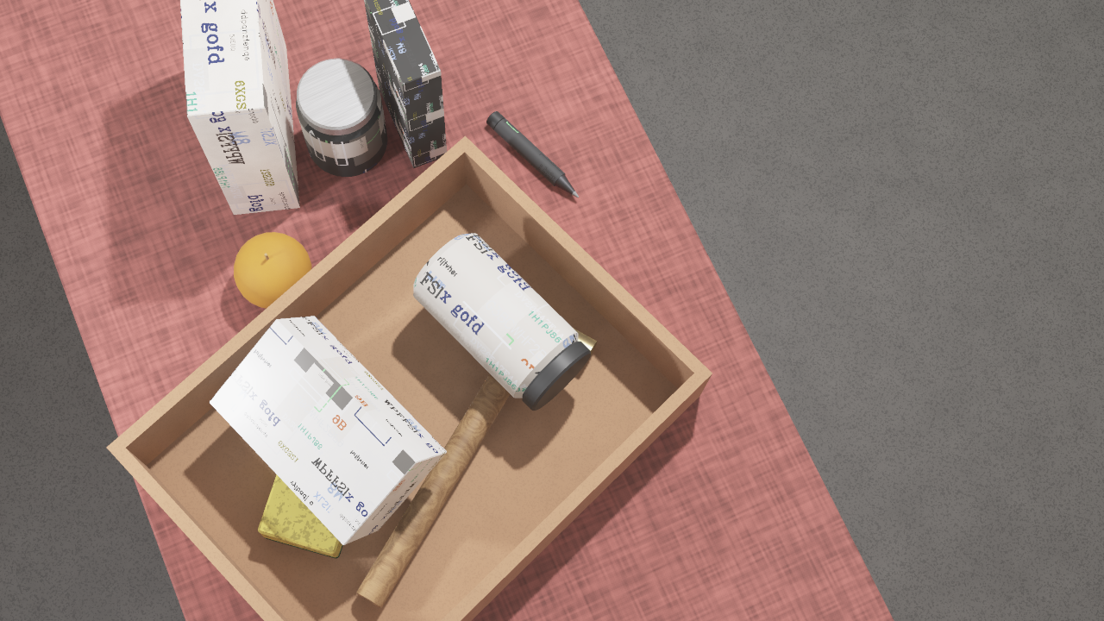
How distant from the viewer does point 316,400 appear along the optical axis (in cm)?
112.4

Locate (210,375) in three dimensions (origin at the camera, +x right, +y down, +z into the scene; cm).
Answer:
(-28.3, 5.4, 117.2)

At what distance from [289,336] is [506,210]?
24.4cm

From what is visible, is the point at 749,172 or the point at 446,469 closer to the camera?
the point at 446,469

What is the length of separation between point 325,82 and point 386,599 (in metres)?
0.443

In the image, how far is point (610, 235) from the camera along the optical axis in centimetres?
130.1

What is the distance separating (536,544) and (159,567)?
821 mm

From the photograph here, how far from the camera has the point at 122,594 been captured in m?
1.776

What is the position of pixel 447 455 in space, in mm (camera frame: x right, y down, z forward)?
(-89, 123, 1204)

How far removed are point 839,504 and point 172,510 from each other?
38.88 inches

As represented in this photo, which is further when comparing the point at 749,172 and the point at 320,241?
the point at 749,172

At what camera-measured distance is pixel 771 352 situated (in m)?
1.906

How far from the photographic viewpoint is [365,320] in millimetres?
1264

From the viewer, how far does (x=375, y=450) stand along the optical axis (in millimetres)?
1110

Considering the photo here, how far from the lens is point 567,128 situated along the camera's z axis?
1.332m

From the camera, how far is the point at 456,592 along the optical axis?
1.194m

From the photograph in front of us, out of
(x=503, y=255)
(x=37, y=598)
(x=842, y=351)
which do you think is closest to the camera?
(x=503, y=255)
